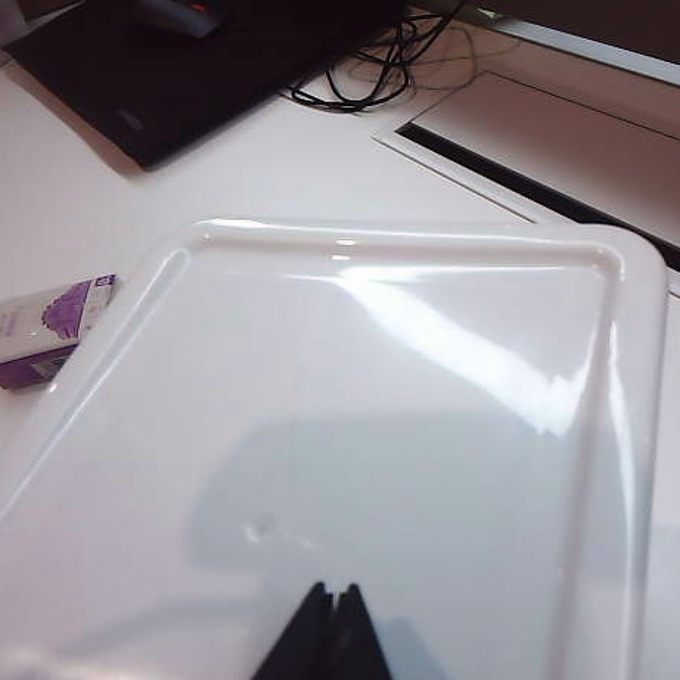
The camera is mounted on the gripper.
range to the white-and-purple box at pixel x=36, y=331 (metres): 0.385
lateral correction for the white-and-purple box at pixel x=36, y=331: left
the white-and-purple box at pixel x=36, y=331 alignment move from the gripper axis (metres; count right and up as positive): [-0.205, -0.110]
